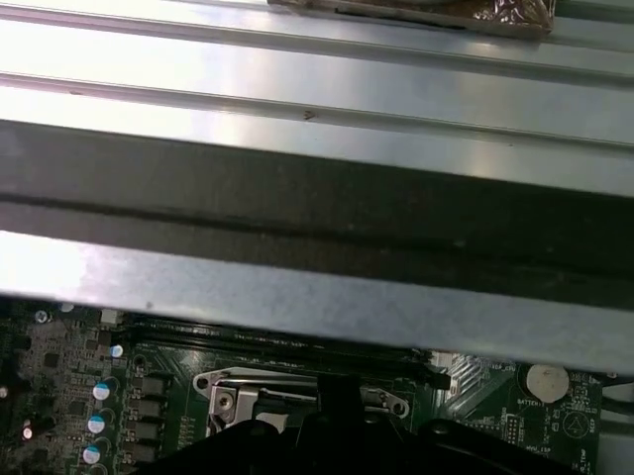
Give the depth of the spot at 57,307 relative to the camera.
18.9cm
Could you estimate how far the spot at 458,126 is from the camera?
22.2cm
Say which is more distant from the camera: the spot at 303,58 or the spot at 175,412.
The spot at 303,58
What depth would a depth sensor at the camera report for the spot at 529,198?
4.1cm
